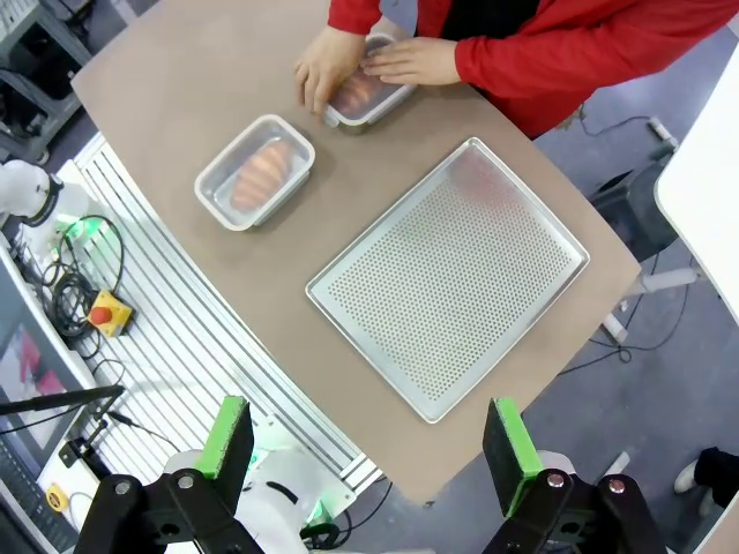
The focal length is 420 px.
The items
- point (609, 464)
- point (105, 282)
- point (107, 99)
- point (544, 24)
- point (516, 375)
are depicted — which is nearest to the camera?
point (544, 24)

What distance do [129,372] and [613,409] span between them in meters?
1.74

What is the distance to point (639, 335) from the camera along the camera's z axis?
60.76 inches

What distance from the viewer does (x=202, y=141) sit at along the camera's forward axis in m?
0.71

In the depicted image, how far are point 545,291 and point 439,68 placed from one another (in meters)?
0.42

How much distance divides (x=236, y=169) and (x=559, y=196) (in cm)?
58.5

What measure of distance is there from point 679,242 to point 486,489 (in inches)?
56.33

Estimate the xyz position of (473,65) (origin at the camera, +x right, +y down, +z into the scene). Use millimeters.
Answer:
(161, -346, 580)

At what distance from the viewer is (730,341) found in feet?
5.02

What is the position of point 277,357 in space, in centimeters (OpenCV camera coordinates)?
(-15.3, 11.8, 67.1)

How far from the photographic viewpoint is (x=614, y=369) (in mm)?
1530

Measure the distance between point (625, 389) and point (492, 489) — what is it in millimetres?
706

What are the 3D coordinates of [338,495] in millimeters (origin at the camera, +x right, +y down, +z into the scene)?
(-64, 419, 762)

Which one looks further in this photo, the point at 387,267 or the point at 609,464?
the point at 609,464

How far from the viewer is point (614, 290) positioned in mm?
682

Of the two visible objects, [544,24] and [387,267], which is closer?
[544,24]

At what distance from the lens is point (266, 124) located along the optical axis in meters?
0.66

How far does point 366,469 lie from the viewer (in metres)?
0.78

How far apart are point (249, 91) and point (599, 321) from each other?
781 millimetres

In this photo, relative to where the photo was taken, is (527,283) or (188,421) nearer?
(527,283)

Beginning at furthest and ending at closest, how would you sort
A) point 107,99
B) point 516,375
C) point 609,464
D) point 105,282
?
point 609,464 → point 105,282 → point 107,99 → point 516,375

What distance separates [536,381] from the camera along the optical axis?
66.5 centimetres

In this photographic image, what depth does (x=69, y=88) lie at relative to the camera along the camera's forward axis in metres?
1.56
